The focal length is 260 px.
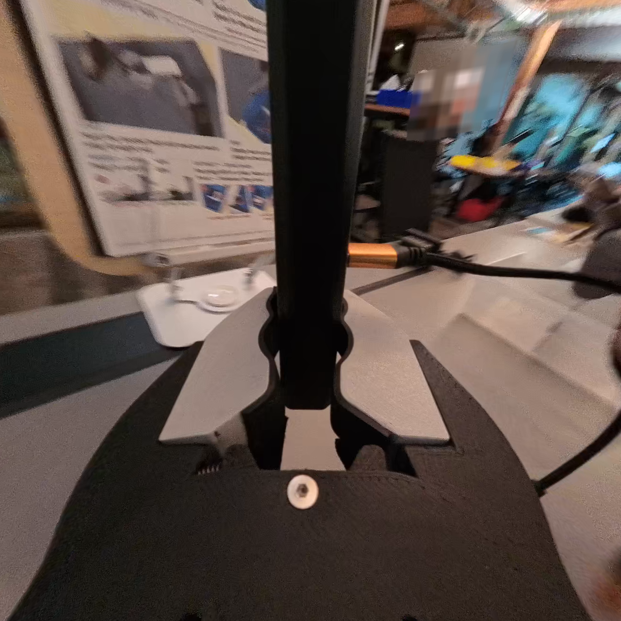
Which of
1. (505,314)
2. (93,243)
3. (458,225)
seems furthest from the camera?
(458,225)

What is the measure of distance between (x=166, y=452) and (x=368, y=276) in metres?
0.59

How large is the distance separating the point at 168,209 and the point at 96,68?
0.371 ft

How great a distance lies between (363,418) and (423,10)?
7.84m

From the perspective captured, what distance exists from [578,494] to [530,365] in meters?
0.21

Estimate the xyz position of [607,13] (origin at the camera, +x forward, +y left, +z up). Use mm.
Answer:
(3574, -4071, 4080)

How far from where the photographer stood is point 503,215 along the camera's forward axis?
385.6cm

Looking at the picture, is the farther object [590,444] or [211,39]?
[590,444]

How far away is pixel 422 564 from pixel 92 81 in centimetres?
34.9

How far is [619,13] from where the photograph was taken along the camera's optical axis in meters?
3.50

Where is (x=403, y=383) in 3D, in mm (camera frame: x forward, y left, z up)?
(77, -27, -21)

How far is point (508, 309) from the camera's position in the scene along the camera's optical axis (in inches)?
18.14

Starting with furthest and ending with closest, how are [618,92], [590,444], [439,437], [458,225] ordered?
[618,92] → [458,225] → [590,444] → [439,437]

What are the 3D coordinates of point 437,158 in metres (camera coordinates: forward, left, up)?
(1.115, -0.543, 0.651)

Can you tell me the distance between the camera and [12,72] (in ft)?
0.63

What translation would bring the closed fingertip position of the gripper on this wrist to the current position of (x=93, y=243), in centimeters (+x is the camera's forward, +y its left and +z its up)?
(9.6, 19.9, 5.3)

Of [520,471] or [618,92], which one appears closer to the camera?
[520,471]

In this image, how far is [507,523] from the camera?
4.9cm

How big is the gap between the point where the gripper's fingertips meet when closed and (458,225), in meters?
4.43

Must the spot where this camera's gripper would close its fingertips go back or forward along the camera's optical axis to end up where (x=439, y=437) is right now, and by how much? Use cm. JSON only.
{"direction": "back", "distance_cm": 8.1}

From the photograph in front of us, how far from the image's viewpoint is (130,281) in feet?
5.39

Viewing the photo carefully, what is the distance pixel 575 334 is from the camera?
39.6 centimetres

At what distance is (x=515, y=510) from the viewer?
5.1 centimetres

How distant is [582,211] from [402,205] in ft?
2.71

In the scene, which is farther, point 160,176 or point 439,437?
point 160,176

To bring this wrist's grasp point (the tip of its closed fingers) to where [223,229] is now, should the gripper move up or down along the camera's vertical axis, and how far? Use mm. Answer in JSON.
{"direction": "up", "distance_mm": 85}

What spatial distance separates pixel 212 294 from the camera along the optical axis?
0.45 m
